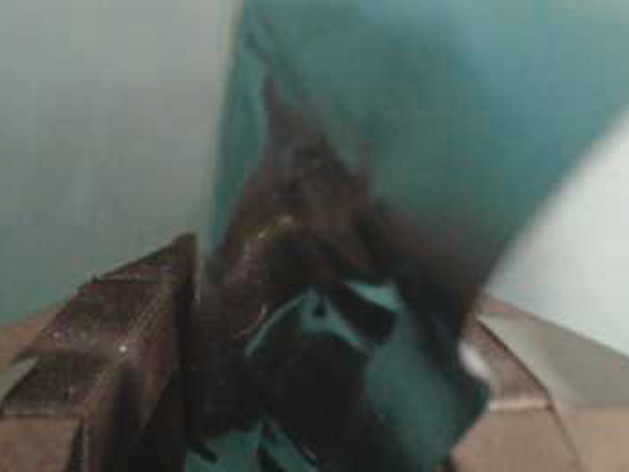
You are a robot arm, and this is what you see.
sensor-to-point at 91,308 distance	10.8cm
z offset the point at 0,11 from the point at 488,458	7.6cm
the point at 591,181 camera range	15.5cm
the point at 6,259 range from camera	14.0cm
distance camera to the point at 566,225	15.2cm
